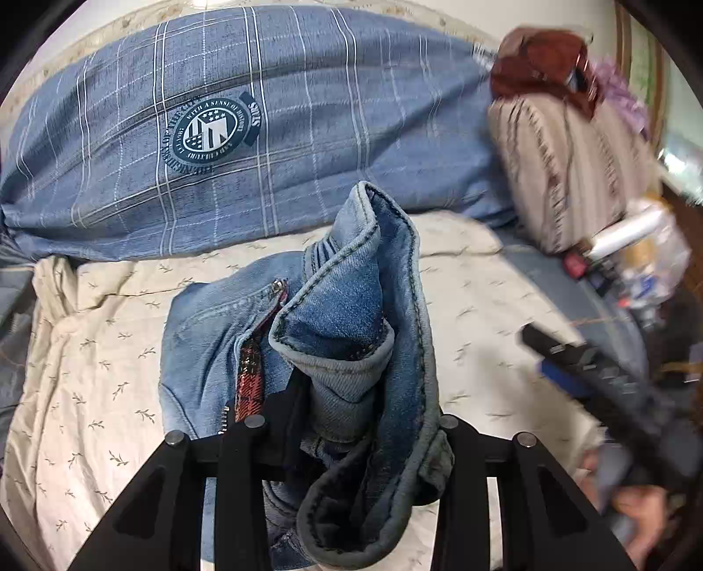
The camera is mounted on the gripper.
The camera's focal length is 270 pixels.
(1) How far from the camera would you say point <439, 298> is, in centimetres?
Solution: ~30.8 cm.
(2) How far off is point <532, 137> from whoever took this picture, in centimetres?
Solution: ~31.4 cm.
(3) Please compare point <183, 449> and point <135, 234> and say which is nearer to the camera.
Solution: Point <183, 449>.
(4) Point <532, 137> and point <135, 234>: distance, in centimetres?
Solution: ~65.7 cm.
(5) Give me the depth of point <257, 180>. [centimetres]
Solution: ~36.1 cm.
(6) depth of point <457, 254>
[centimetres]
Solution: ~37.0 cm.
(7) what depth is point <580, 262> at
[centimetres]
Solution: ~40.0 cm.
